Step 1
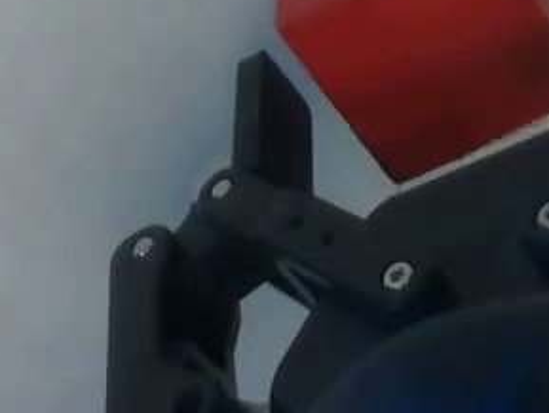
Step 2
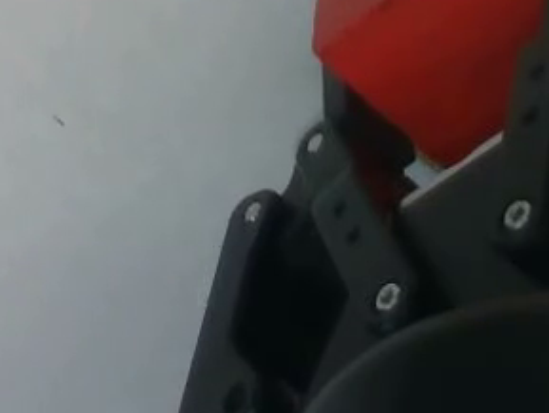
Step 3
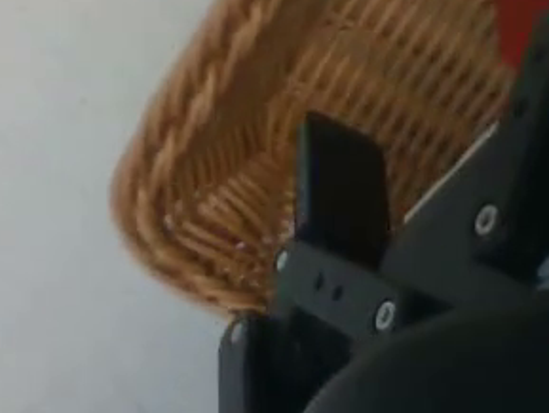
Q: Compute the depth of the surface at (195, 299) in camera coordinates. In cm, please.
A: about 34.8 centimetres
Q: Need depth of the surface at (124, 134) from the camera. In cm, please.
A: about 39.3 centimetres
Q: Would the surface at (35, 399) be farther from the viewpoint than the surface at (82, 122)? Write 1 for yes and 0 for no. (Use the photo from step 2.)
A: 1
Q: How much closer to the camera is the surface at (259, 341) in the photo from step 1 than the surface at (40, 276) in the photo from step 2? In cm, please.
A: 13.0 centimetres
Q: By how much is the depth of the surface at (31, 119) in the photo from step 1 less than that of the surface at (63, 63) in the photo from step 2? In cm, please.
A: 11.0 centimetres
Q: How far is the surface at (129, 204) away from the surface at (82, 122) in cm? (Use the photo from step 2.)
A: about 4.0 centimetres
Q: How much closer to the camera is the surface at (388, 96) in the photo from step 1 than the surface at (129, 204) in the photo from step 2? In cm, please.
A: 21.6 centimetres
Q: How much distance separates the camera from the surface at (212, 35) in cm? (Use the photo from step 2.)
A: about 40.3 centimetres
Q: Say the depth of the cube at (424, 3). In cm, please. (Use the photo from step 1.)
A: about 22.6 centimetres
